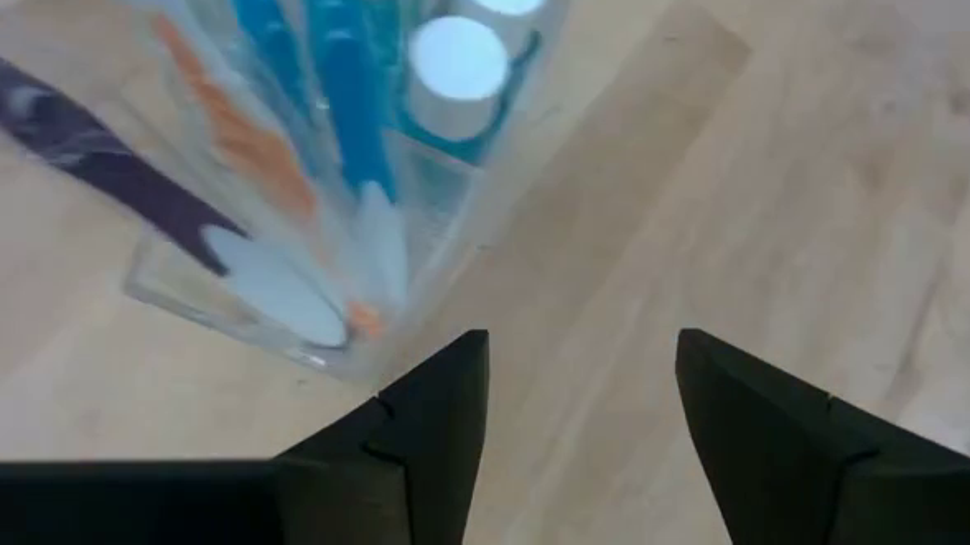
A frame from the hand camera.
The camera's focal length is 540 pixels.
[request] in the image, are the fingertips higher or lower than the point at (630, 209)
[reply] lower
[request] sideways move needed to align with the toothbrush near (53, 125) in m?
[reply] left 0.176 meters
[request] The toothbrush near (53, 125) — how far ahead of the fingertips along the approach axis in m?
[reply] 0.090 meters
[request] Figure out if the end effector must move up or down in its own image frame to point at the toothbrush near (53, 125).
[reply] up
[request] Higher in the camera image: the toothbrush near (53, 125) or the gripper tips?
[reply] the toothbrush near (53, 125)
